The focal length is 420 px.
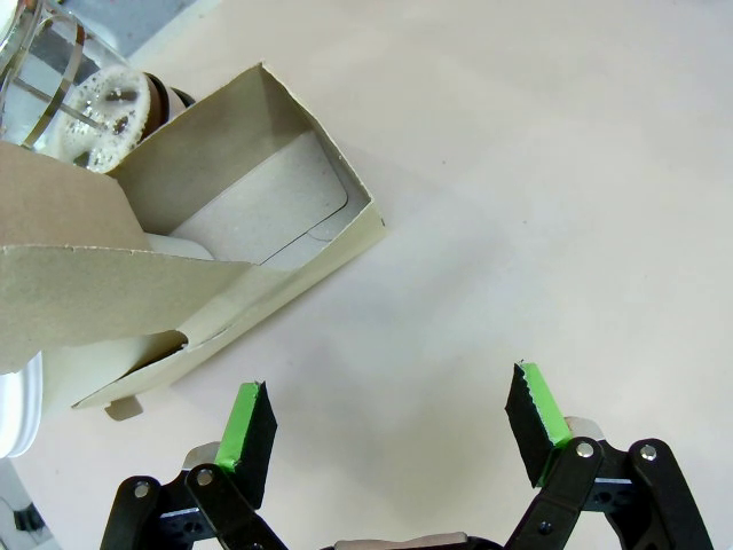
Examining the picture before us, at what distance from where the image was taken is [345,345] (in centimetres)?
24.4

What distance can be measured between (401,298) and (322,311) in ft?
0.156

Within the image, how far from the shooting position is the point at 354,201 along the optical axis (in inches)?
9.70

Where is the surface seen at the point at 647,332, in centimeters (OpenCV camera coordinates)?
(17.6, 3.2, 21.8)

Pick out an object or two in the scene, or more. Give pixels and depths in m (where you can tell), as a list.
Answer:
- carrier (265, 219): 0.255 m
- clear glass jug (69, 80)

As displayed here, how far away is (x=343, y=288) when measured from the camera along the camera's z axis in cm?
24.6

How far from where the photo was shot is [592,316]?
8.83 inches

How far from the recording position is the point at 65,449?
273 mm

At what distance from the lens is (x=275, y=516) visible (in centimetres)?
24.4

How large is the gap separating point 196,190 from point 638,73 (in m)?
0.312

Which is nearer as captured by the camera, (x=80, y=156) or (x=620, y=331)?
(x=80, y=156)

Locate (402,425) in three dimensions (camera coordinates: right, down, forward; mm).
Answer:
(22, 86, 237)

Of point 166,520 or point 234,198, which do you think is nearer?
point 166,520

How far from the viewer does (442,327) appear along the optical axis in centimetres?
23.7

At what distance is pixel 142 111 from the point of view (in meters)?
0.173

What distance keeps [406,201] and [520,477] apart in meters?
0.184

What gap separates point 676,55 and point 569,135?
136mm

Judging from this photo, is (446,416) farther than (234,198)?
No
